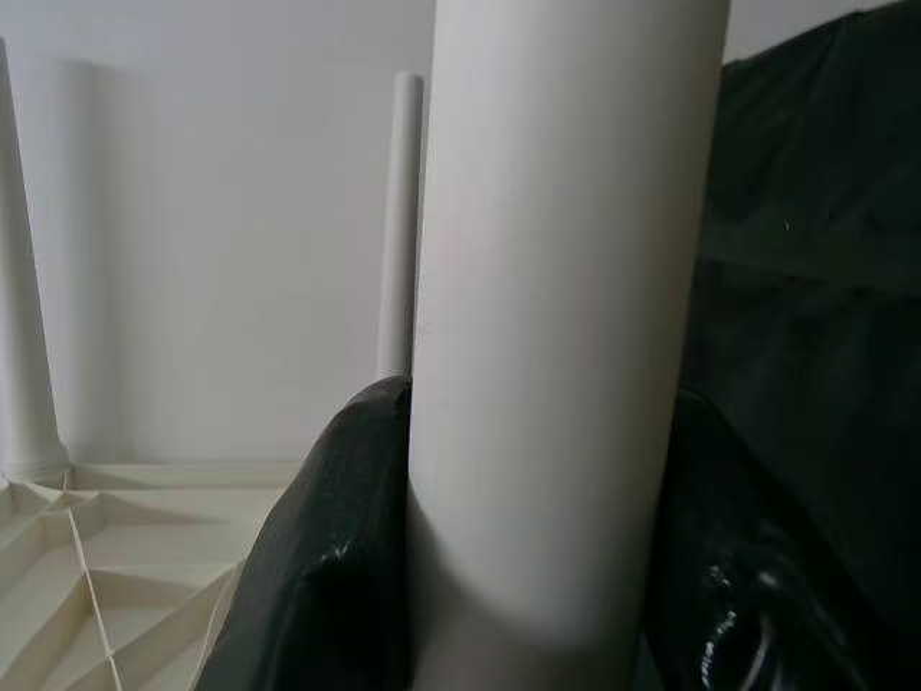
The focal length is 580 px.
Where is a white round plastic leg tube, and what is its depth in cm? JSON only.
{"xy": [570, 118], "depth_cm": 5.8}
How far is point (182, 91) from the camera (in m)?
0.521
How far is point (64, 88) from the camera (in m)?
0.503
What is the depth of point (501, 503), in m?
0.060
